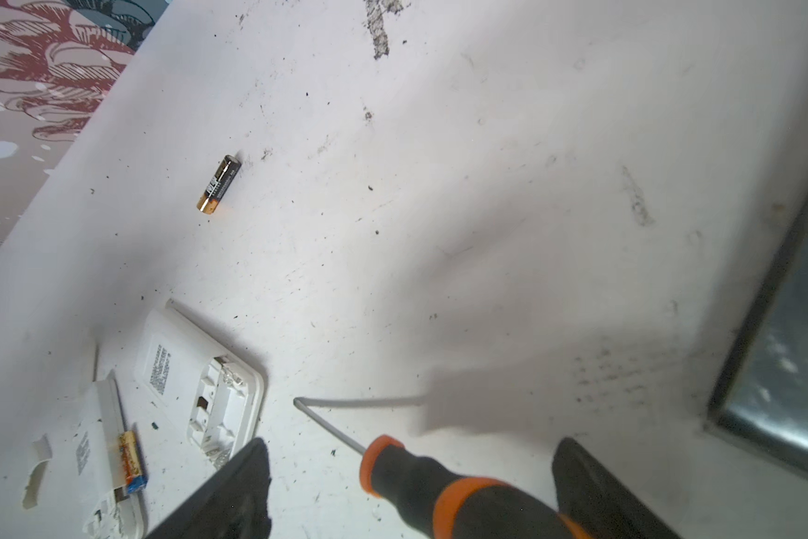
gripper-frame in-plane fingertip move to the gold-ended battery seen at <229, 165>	Left: 4.9in, then up: 2.1in
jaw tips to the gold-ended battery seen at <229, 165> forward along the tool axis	6.5in
